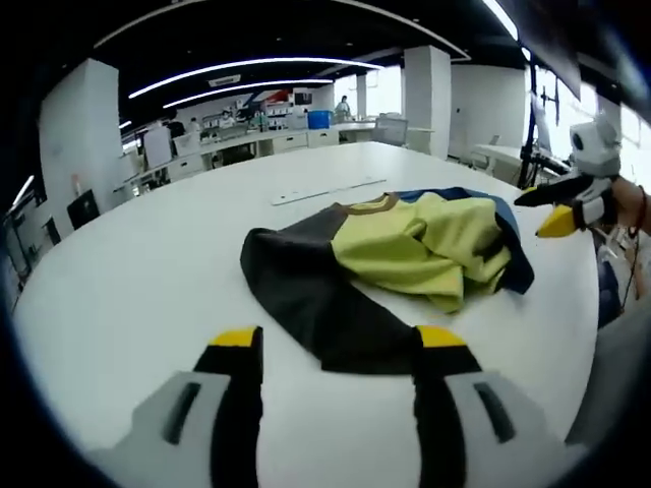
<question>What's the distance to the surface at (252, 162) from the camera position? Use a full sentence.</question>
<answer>Measured from the camera, the surface at (252, 162) is 33.4 in away.</answer>
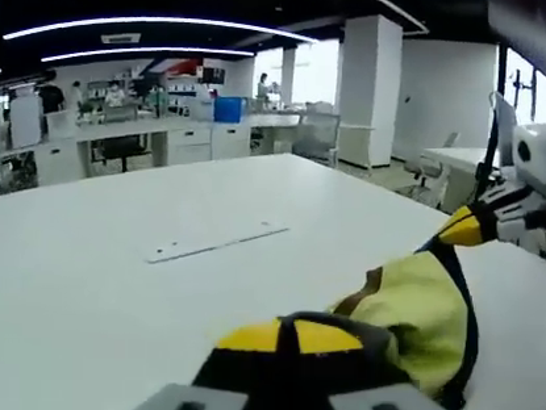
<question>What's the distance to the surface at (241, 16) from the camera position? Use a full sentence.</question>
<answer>Measured from the camera, the surface at (241, 16) is 178.3 in away.</answer>
